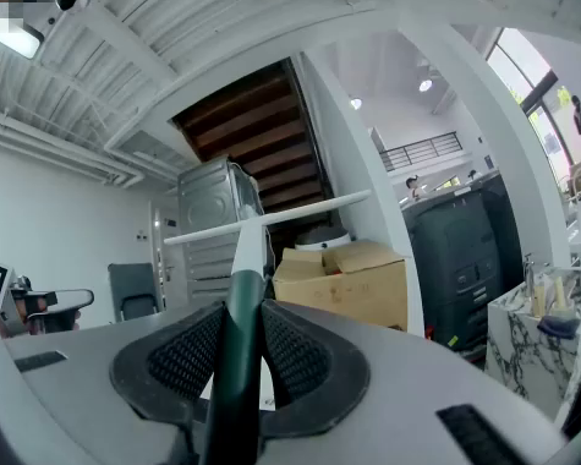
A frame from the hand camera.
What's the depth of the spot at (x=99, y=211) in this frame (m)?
1.52m

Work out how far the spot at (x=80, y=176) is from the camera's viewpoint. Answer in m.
1.27m

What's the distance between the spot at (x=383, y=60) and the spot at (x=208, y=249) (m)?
6.27m

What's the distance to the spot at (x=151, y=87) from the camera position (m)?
1.03m

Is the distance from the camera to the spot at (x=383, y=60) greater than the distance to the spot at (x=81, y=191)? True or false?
true

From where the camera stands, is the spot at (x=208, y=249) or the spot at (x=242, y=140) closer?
the spot at (x=208, y=249)

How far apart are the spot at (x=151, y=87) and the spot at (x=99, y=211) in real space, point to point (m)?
1.64m

